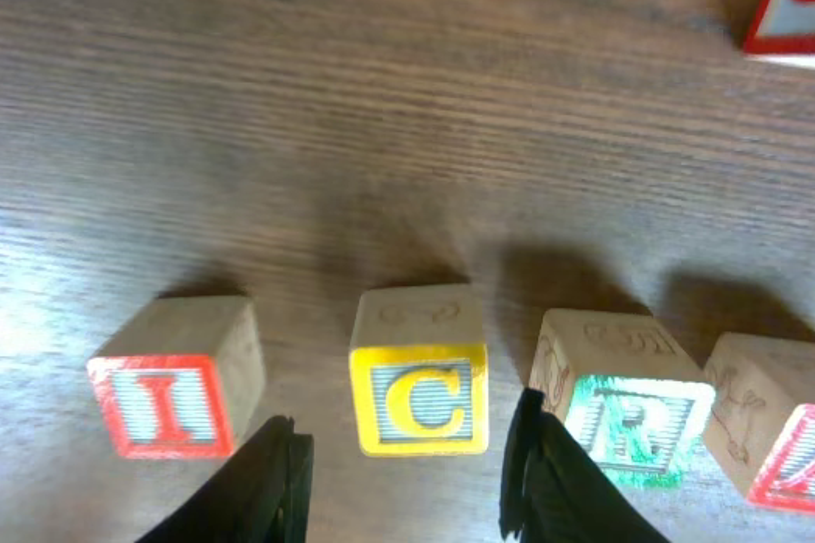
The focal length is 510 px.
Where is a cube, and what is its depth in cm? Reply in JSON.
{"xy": [176, 371], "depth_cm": 11.5}
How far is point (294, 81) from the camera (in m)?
0.119
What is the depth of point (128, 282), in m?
0.142
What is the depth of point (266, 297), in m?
0.141
